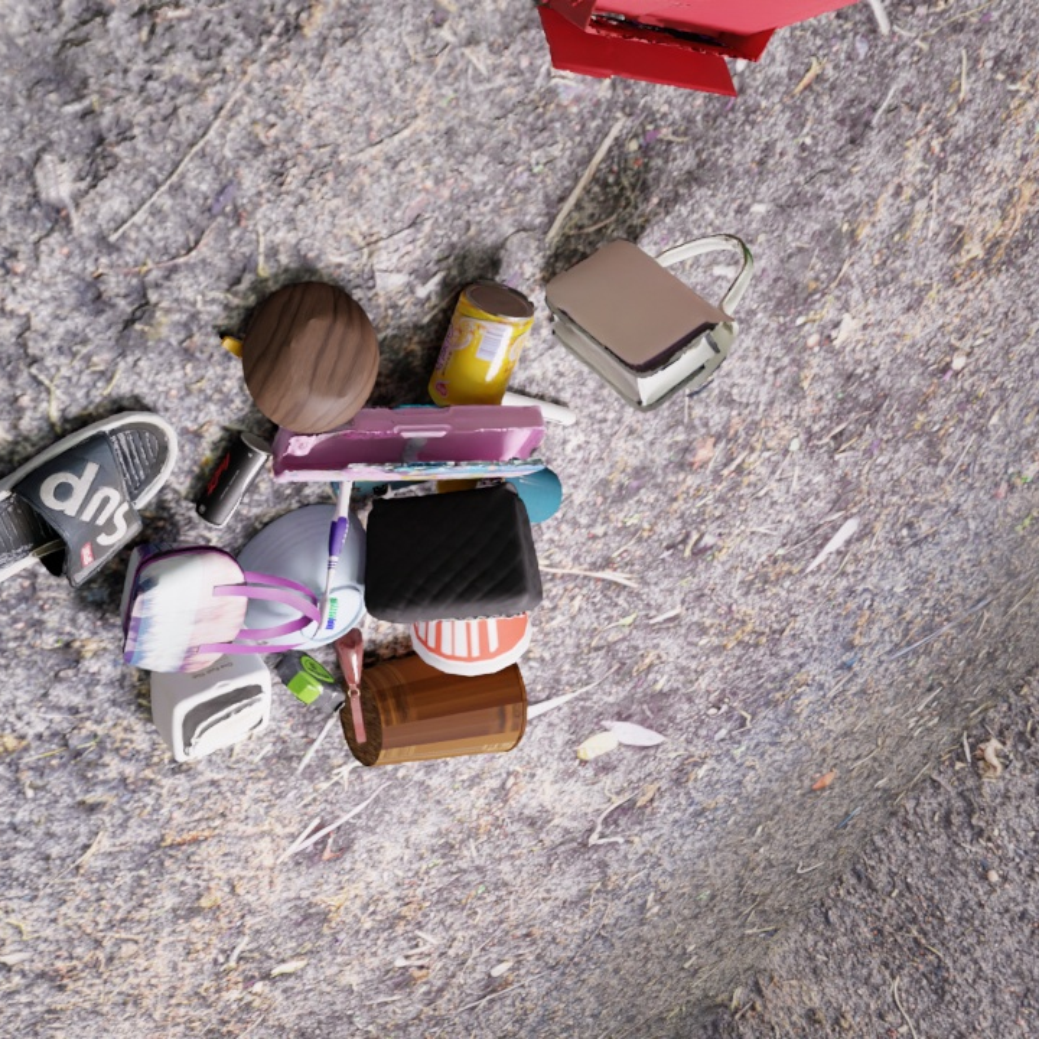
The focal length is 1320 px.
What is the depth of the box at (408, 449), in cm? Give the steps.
Opposite edges: (271, 449), (541, 444)
Actual size ≈ 23.0 cm
Size in the image = sqrt((541 - 271)^2 + (449 - 444)^2) = 270 px
Depth = focal length * actual size / size in the image = 1320 * 23.0 / 270 = 112.4 cm
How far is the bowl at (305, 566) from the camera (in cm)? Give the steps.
Opposite edges: (302, 507), (301, 649)
Actual size ≈ 13.3 cm
Size in the image = sqrt((302 - 301)^2 + (649 - 507)^2) = 142 px
Depth = focal length * actual size / size in the image = 1320 * 13.3 / 142 = 123.6 cm
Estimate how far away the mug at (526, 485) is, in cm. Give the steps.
Opposite edges: (440, 490), (554, 471)
Actual size ≈ 11.2 cm
Size in the image = sqrt((554 - 440)^2 + (490 - 471)^2) = 116 px
Depth = focal length * actual size / size in the image = 1320 * 11.2 / 116 = 127.4 cm
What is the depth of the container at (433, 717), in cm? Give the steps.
Opposite edges: (339, 717), (526, 696)
Actual size ≈ 20.2 cm
Size in the image = sqrt((526 - 339)^2 + (717 - 696)^2) = 188 px
Depth = focal length * actual size / size in the image = 1320 * 20.2 / 188 = 141.8 cm
